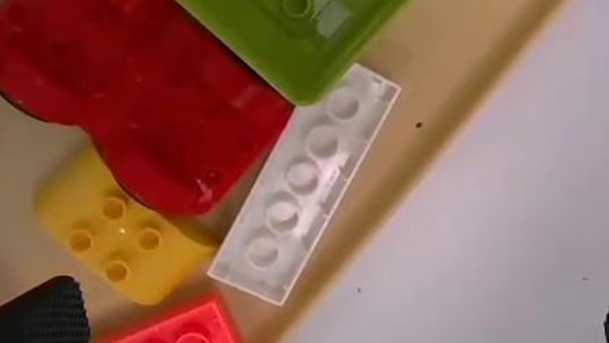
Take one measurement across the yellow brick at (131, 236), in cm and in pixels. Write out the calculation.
True span ≈ 6.3 cm
Edge pixels: (54, 172), (186, 281)
Apparent span = sqrt((186 - 54)^2 + (281 - 172)^2) = 171 px
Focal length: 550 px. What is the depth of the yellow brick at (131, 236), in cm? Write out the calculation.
Distance from the camera = focal length * true span / apparent span = 550 * 6.3 / 171 = 20.3 cm
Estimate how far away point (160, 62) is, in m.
0.181
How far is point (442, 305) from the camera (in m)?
0.240
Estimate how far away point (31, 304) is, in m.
0.080
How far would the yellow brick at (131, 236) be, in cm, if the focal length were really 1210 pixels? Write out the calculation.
Distance from the camera = focal length * true span / apparent span = 1210 * 6.3 / 171 = 44.6 cm
